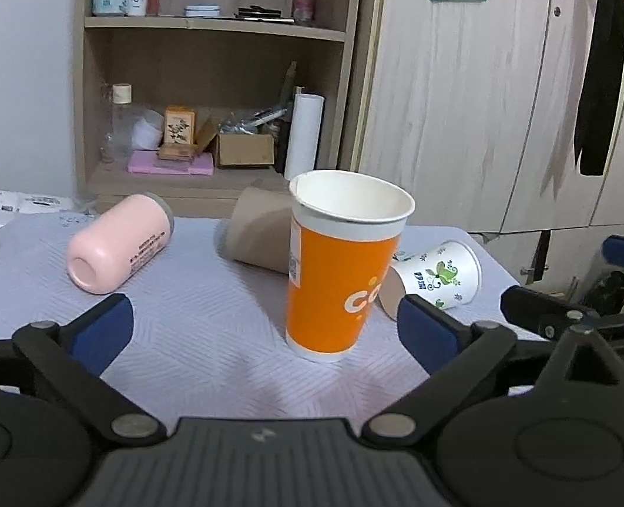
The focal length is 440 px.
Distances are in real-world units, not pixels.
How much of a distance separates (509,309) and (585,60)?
912 millimetres

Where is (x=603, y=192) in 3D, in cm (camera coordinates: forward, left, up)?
(103.3, -83.6, 13.9)

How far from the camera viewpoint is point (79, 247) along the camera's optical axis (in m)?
0.33

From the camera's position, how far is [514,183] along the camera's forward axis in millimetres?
896

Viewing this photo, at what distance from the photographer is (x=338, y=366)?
1.134 ft

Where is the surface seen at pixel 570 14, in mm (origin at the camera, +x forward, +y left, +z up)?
(718, -579, 483)

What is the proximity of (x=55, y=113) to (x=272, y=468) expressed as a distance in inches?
46.60

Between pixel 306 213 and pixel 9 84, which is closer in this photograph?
pixel 306 213

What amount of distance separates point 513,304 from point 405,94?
623 mm

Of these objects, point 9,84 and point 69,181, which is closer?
point 9,84

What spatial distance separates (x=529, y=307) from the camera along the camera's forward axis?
0.19m

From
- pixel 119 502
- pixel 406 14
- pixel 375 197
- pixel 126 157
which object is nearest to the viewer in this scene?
pixel 119 502

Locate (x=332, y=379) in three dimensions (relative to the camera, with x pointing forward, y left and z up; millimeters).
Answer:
(332, -17, -99)

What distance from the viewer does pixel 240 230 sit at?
1.364 feet

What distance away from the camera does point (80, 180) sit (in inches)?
29.07

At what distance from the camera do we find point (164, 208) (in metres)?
0.42

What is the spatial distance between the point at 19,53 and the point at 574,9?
4.404ft

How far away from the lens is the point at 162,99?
3.096 ft

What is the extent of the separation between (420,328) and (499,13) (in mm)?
794

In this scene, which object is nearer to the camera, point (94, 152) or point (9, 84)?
point (94, 152)

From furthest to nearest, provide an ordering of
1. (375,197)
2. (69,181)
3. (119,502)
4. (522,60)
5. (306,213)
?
(69,181) > (522,60) > (375,197) > (306,213) > (119,502)

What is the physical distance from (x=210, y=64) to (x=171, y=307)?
75.3cm

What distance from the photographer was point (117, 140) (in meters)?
0.85
